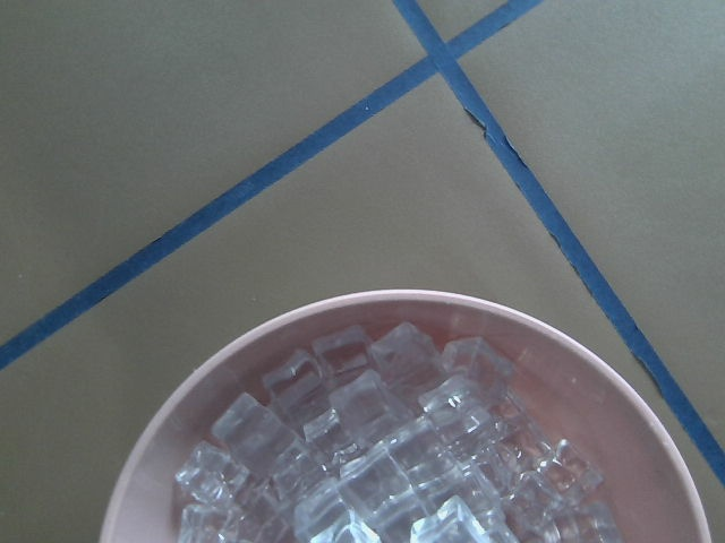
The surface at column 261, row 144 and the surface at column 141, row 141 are 6 centimeters apart.
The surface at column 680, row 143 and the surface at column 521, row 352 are 15 centimeters apart.
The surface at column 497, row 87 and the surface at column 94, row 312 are 24 centimeters apart.
